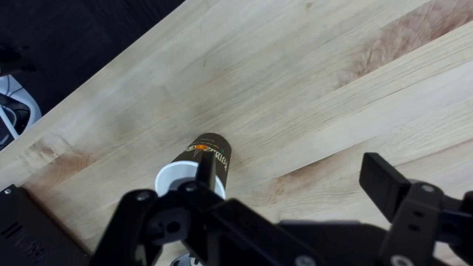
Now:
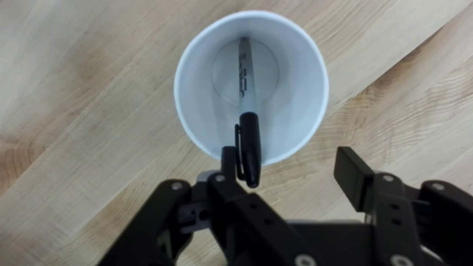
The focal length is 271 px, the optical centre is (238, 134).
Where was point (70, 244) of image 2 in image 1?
[101, 212]
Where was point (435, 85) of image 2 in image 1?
[328, 183]
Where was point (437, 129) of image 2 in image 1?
[328, 207]
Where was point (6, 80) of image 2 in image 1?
[80, 123]
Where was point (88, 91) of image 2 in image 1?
[123, 138]
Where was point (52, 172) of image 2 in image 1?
[97, 173]
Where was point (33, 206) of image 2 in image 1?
[85, 188]
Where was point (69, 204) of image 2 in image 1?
[104, 192]
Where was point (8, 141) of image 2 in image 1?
[77, 152]
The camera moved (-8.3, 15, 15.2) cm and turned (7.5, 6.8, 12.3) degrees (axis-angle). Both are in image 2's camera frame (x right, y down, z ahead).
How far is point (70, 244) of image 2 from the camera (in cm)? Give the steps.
In image 1: (101, 212)
Lens distortion: small
With the camera's turn undone = (101, 212) rotated by (-7.5, -6.8, -12.3) degrees = (76, 294)
Disparity in y = 294 - 244 = 50 px
Pixels from centre = 294 - 134 = 160 px
Depth = (focal length * move down - pixels from centre * move ahead) / disparity = (271 * 15 - 160 * 15.2) / 50 = (4065 - 2432) / 50 = 1633 / 50 = 32.7 cm
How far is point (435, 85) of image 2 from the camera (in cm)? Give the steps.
In image 1: (328, 183)
Lens distortion: small
With the camera's turn undone = (328, 183) rotated by (-7.5, -6.8, -12.3) degrees = (308, 201)
Disparity in x = 308 - 435 = -127 px
Pixels from centre = 308 - 238 = 70 px
Depth = (focal length * move right - pixels from centre * move ahead) / disparity = (271 * (-8.3) - 70 * 15.2) / (-127) = (-2249.3 - 1064) / (-127) = -3313.3 / (-127) = 26.1 cm
